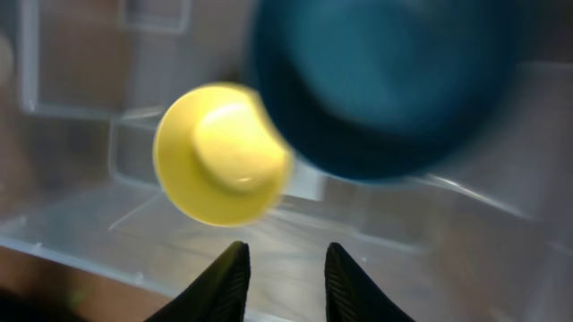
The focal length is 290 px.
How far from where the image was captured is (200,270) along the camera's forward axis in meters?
0.337

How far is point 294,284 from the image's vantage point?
31.6 centimetres

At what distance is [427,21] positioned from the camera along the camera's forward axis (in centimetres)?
21.6

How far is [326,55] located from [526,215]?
0.234 m

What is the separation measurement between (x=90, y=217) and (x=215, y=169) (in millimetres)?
198

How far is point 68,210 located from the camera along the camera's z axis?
35.9 cm

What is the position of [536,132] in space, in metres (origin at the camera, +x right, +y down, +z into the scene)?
(0.223, -0.024, 0.253)

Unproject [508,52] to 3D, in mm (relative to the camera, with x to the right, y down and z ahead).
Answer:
(142, -68, 183)

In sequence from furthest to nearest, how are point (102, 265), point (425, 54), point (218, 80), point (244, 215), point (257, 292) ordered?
1. point (102, 265)
2. point (257, 292)
3. point (218, 80)
4. point (244, 215)
5. point (425, 54)

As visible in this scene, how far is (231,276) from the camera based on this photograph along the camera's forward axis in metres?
0.080

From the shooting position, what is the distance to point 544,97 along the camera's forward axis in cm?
24.8

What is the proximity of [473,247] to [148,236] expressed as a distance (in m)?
0.349

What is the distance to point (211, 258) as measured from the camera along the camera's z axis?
331mm

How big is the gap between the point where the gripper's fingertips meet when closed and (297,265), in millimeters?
231

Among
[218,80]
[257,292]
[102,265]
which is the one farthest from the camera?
[102,265]

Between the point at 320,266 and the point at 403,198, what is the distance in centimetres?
11.1

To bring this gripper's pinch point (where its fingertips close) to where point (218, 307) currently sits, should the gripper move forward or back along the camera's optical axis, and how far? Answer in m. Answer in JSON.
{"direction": "back", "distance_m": 0.027}

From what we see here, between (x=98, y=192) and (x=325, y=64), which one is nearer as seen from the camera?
(x=325, y=64)

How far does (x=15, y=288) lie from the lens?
1.299 ft

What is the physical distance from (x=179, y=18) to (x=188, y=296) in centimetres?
30.3

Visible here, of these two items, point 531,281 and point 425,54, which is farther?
point 531,281

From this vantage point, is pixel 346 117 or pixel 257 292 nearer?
pixel 346 117

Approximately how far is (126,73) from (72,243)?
0.751ft

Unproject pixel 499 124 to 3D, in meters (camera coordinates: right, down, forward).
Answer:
(0.193, -0.031, 0.258)

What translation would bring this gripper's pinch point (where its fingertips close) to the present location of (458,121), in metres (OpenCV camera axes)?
(0.121, -0.062, 0.105)

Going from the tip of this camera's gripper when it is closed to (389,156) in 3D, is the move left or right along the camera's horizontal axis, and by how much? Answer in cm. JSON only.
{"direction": "right", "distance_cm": 7.9}

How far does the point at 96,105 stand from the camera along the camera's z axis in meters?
0.330
